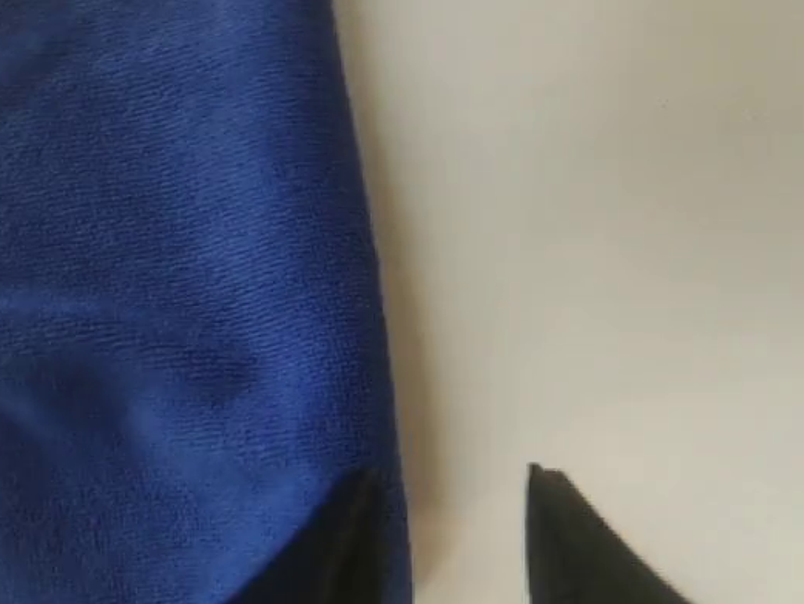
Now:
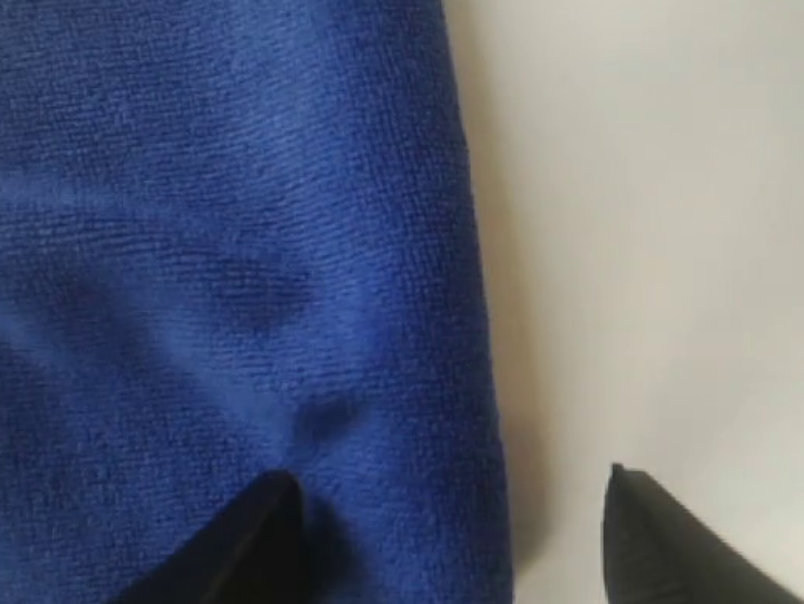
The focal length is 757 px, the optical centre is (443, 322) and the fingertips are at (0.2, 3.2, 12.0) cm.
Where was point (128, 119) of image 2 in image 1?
[113, 242]
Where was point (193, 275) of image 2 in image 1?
[165, 363]
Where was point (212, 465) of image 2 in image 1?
[177, 514]
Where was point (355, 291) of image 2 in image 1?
[292, 371]
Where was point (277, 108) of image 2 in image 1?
[231, 233]
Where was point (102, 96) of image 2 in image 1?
[93, 224]
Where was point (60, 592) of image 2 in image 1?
out of view
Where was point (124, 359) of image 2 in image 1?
[109, 431]
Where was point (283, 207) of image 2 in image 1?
[235, 308]
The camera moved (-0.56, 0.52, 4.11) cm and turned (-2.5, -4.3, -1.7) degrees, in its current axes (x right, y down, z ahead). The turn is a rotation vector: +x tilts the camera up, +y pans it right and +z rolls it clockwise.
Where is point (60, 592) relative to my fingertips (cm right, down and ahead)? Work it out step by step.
Same point in image 1: out of view, so can't triangulate
Depth ≈ 11.8 cm
Right of the camera = (x − centre x) × depth / focal length = (60 − 443) × 11.8 / 757 = -6.0 cm
Down from the camera = (y − centre y) × depth / focal length = (592 − 322) × 11.8 / 757 = 4.2 cm
Offset = (right, down, depth) − fingertips = (-6.0, 4.2, 11.8) − (0.2, 3.2, 12.0) = (-6.2, 1.0, -0.2) cm
Between the fingers? no
